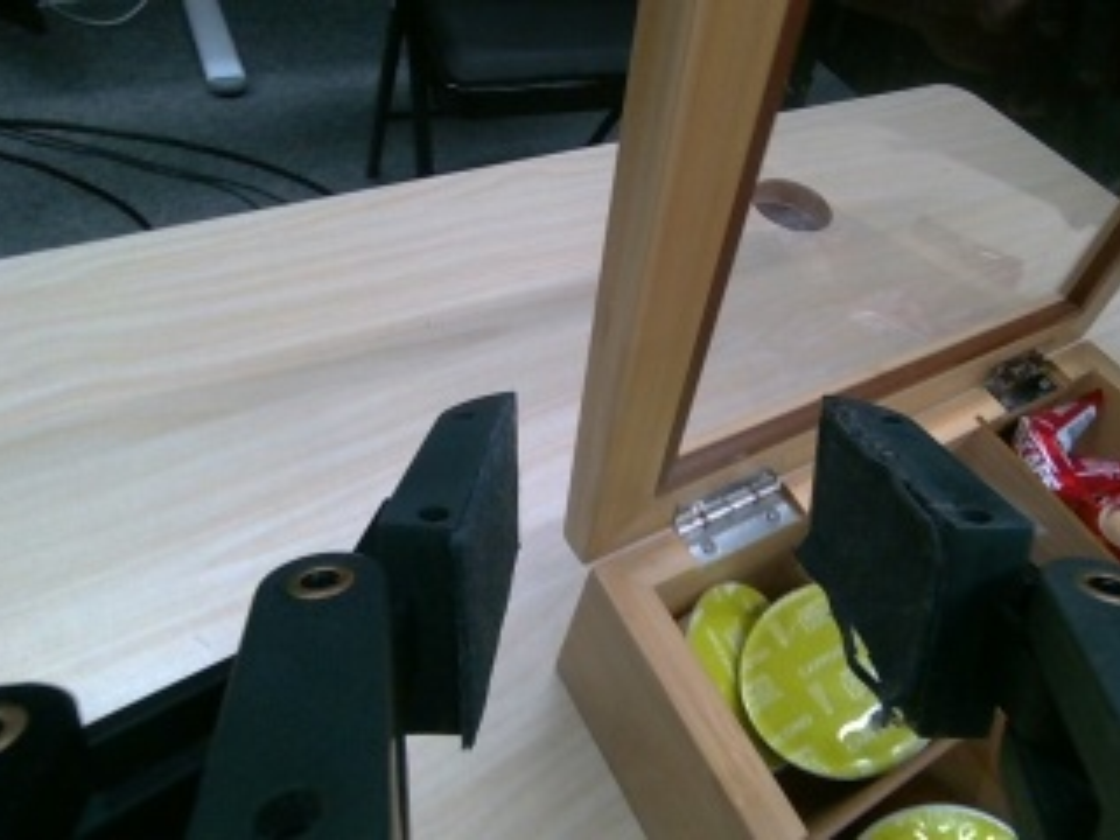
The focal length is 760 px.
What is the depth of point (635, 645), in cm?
19.0
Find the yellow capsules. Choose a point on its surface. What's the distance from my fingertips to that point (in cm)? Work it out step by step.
Where the fingertips would meet: at (674, 463), depth ≈ 11.2 cm
Yellow capsules: at (810, 684), depth ≈ 20.2 cm
Forward = object depth - fingertip depth = 20.2 - 11.2 = 9.0 cm
Right of the fingertips ≈ 4.5 cm
Down from the fingertips ≈ 6.5 cm
Distance = sqrt(forward^2 + right^2 + down^2) = sqrt(9.0^2 + 4.5^2 + 6.5^2) = 12.0 cm
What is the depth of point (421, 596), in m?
0.07
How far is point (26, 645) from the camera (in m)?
0.23
